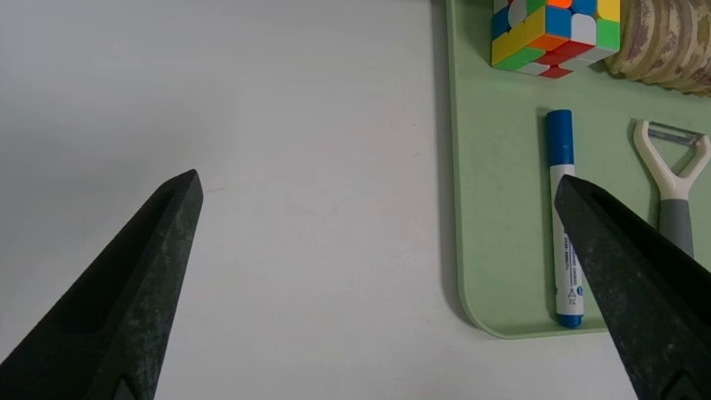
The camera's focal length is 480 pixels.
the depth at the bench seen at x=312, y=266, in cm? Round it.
28 cm
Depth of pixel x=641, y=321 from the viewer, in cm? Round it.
9 cm
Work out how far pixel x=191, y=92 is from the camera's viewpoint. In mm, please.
273 mm
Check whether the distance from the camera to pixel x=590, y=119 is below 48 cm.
Yes
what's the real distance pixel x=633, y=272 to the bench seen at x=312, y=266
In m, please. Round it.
0.21 m
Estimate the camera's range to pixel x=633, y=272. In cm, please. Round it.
9 cm
